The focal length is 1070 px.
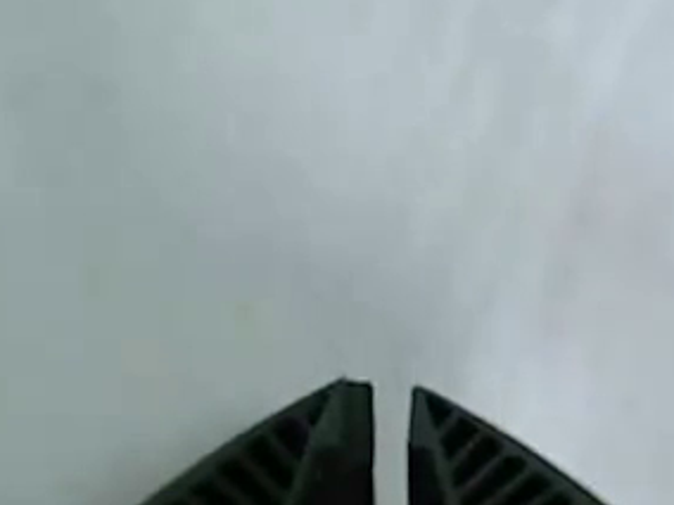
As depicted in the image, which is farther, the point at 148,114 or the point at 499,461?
the point at 148,114

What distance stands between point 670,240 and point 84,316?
0.09 m

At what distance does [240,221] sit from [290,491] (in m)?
0.06

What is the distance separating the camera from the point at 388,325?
150mm

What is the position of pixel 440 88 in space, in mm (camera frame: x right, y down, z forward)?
(15, -24, 153)

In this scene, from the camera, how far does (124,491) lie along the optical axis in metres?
0.16

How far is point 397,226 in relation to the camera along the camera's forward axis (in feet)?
0.50

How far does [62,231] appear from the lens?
0.538 feet

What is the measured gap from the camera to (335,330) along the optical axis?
0.499 ft

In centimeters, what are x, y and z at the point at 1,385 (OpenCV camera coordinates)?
(-4.9, 2.0, 16.3)

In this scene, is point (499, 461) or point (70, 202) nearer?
point (499, 461)

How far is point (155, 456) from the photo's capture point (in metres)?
0.16

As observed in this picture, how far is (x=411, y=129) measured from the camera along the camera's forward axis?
0.502 feet

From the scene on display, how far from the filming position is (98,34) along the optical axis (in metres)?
0.17

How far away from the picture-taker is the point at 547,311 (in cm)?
14.5

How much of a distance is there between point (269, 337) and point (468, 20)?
54mm

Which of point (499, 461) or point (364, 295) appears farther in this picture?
point (364, 295)

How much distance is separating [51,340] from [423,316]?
5.6cm

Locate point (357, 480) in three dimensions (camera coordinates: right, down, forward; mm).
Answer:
(2, 26, 121)

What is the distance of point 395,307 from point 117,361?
0.137ft

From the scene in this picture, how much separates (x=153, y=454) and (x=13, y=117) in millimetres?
56
